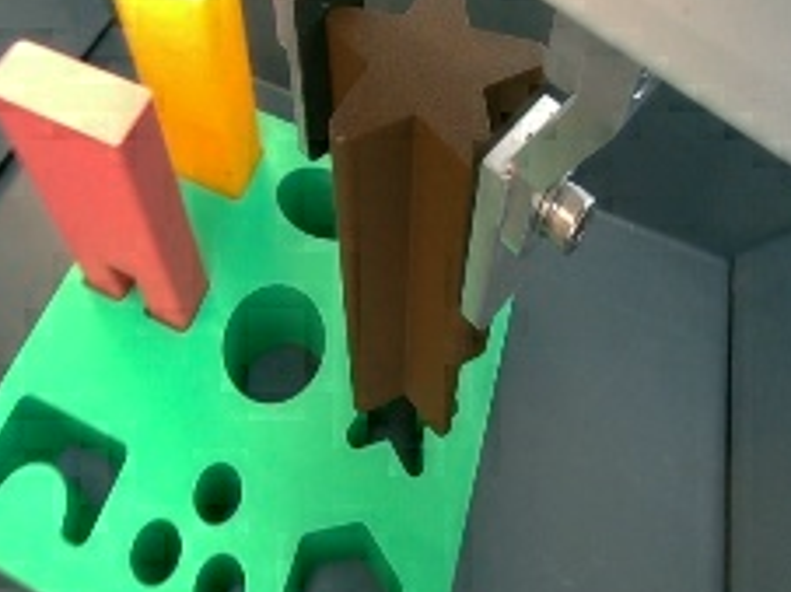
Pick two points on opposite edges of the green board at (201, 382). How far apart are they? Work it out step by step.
True size ~ 22.6 cm
Opposite edges: (57, 296), (460, 538)
Apparent size = sqrt((460 - 57)**2 + (538 - 296)**2) = 470 px
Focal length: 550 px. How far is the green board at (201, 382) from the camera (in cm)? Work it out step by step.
Depth = focal length * true size / apparent size = 550 * 22.6 / 470 = 26.4 cm
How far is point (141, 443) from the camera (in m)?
0.258
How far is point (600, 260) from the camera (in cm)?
37.1
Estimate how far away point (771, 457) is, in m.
0.297
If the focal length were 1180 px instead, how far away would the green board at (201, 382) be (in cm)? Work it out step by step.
Depth = focal length * true size / apparent size = 1180 * 22.6 / 470 = 56.7 cm
